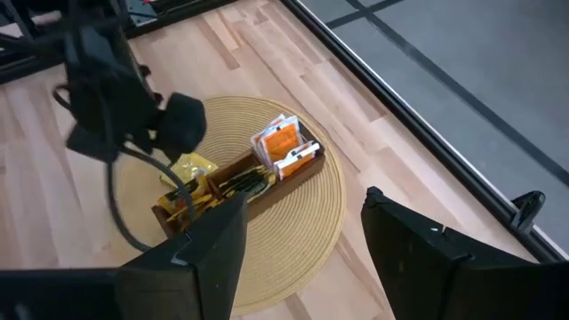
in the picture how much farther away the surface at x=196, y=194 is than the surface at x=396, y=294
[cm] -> Roughly 30 cm.
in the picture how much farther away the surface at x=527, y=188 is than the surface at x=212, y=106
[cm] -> Roughly 86 cm.
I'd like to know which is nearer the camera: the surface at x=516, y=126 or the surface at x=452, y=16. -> Going with the surface at x=516, y=126.
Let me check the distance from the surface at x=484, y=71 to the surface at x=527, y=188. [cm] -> Roughly 79 cm in a straight line.
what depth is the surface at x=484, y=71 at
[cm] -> Its depth is about 179 cm.
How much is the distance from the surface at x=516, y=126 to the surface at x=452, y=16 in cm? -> About 96 cm.
